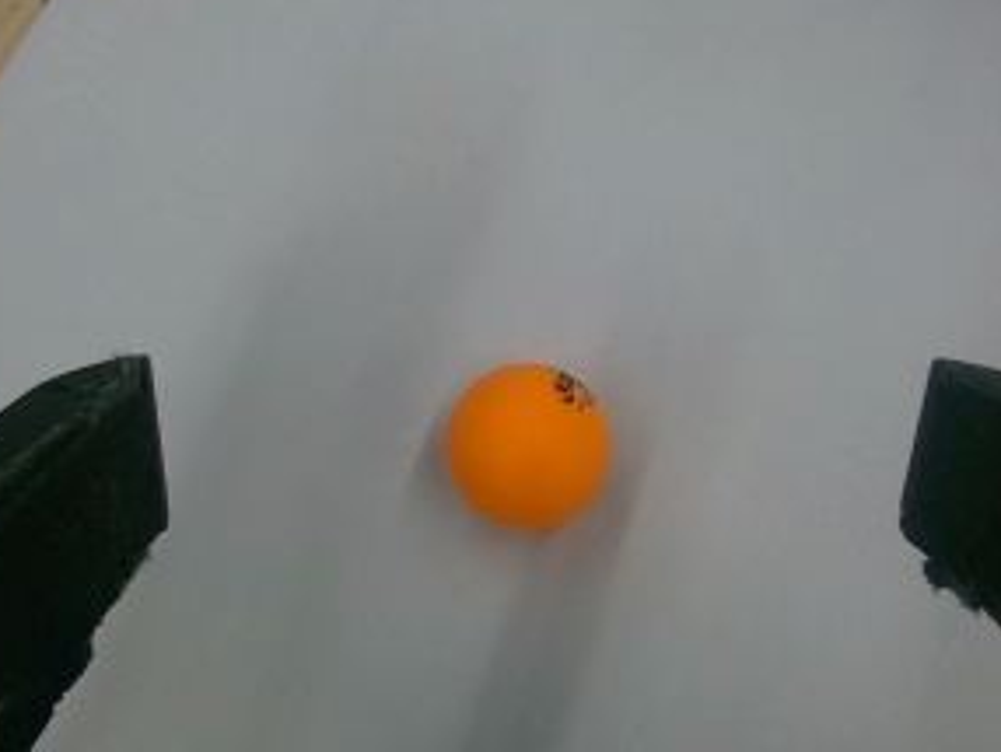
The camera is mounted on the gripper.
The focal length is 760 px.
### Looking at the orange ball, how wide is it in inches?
My estimate is 1.5 inches.

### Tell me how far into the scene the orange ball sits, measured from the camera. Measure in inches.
That's 6.9 inches.

